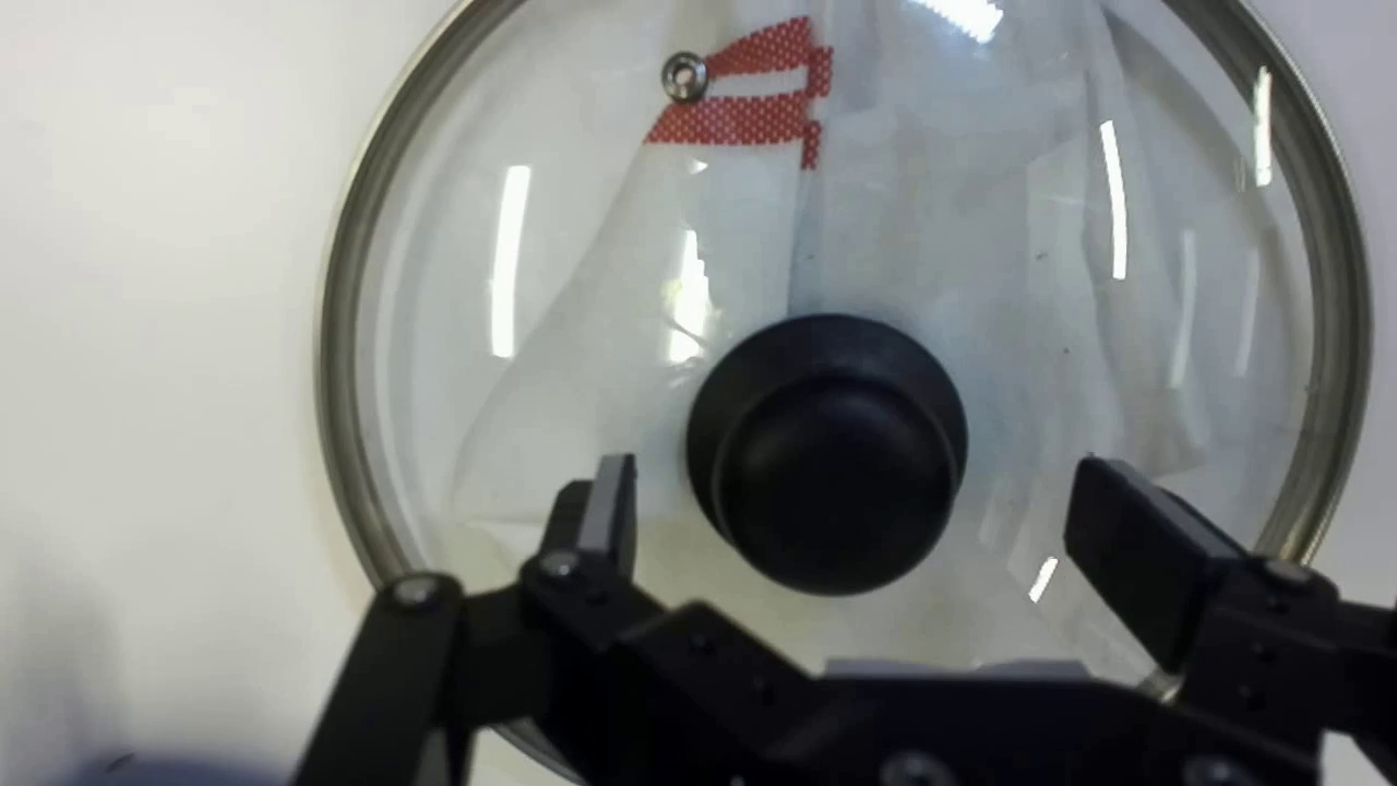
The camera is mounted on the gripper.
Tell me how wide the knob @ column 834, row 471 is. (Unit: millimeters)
Around 67 millimeters, I'd say.
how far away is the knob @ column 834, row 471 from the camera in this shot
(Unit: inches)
Estimated at 7.0 inches.
